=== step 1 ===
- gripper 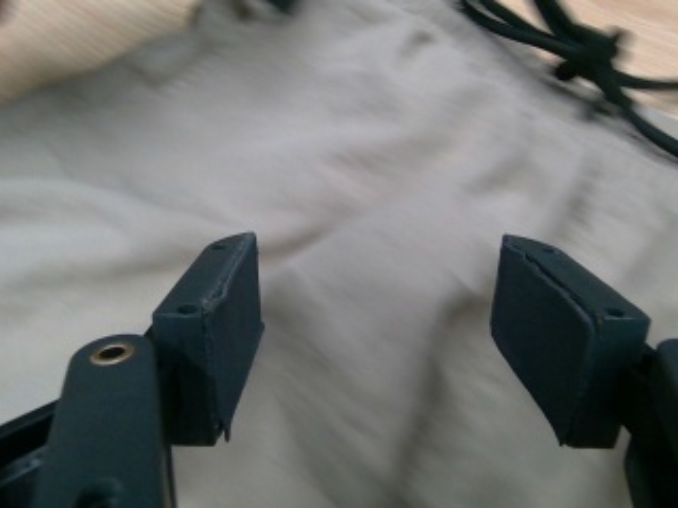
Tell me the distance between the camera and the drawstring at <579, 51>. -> 19.6 cm
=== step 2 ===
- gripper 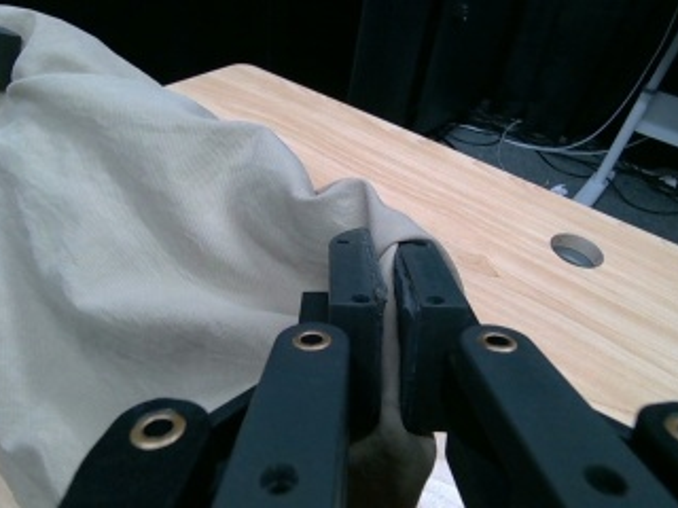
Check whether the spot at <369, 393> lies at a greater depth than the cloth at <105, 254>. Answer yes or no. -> no
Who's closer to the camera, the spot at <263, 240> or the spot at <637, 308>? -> the spot at <263, 240>
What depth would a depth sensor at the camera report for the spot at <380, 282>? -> 9.5 cm
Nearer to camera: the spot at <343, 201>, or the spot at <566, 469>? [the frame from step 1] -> the spot at <566, 469>
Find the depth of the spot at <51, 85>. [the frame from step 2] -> 17.0 cm
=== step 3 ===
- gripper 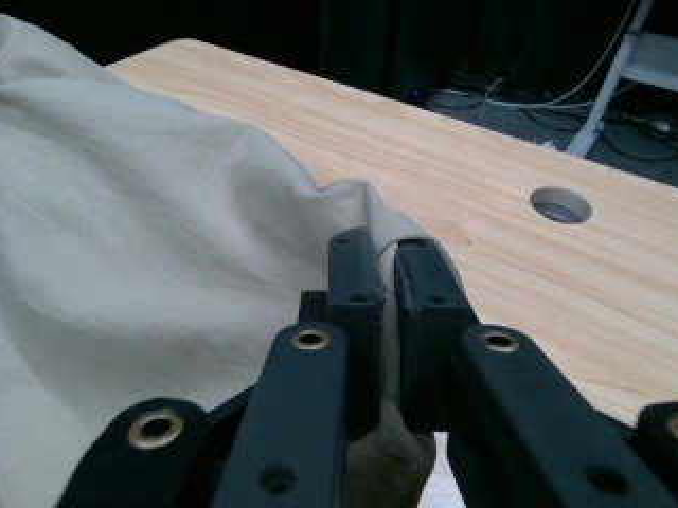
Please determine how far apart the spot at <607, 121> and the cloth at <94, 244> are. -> 211.2 cm
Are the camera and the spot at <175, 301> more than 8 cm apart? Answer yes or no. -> yes
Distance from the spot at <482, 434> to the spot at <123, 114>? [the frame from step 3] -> 14.7 cm
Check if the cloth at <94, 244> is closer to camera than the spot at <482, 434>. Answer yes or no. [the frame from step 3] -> no
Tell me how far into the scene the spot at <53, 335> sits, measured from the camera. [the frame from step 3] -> 12.5 cm
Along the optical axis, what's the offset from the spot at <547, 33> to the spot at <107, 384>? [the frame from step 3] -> -166.4 cm
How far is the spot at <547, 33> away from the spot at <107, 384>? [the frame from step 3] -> 208.6 cm
